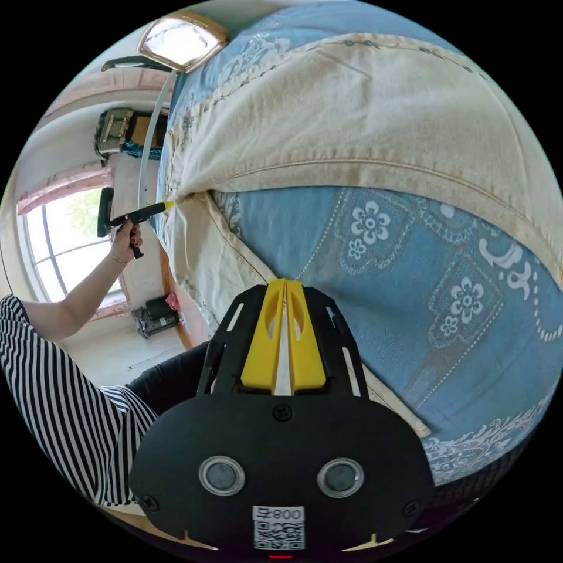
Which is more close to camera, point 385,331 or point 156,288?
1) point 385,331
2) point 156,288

1)

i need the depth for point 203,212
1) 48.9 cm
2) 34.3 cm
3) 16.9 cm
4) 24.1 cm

2)

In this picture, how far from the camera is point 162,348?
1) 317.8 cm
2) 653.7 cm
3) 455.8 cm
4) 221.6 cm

1)

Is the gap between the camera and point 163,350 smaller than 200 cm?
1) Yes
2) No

2)

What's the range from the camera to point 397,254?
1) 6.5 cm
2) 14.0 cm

2)

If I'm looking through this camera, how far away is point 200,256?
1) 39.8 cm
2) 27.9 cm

1)

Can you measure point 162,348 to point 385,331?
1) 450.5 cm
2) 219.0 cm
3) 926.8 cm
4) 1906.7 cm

1)

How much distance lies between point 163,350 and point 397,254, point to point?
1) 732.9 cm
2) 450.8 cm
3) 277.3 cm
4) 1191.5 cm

2)

